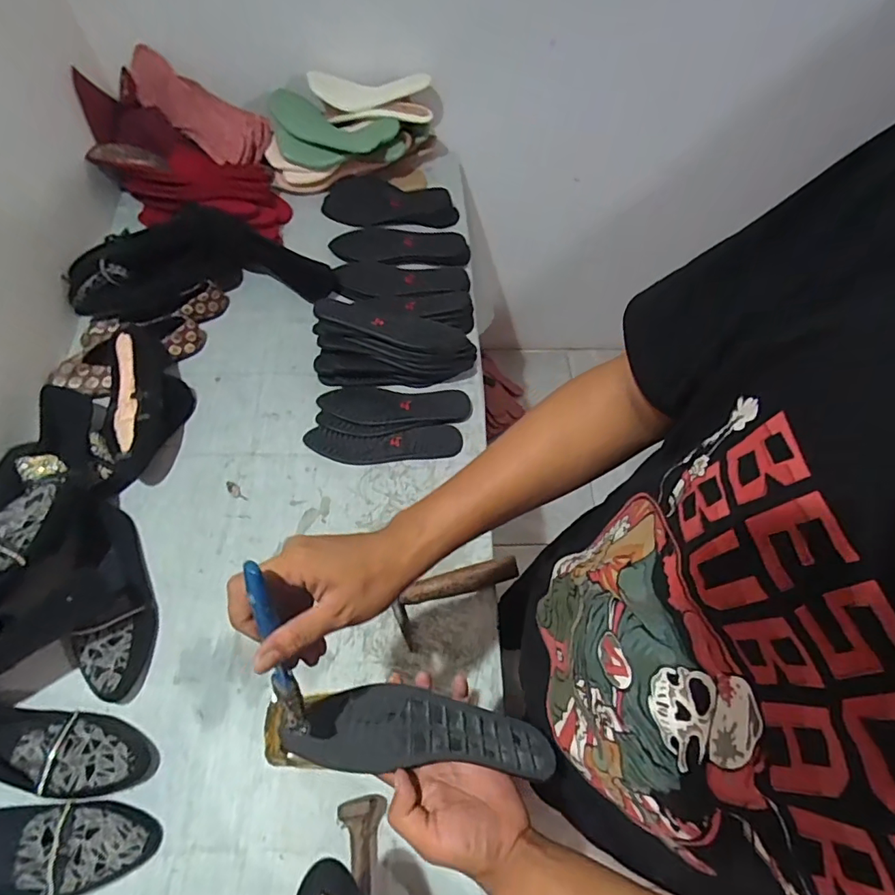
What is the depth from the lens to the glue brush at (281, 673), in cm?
35.7
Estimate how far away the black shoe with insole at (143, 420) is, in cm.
77.3
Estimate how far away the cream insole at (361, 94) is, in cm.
94.3
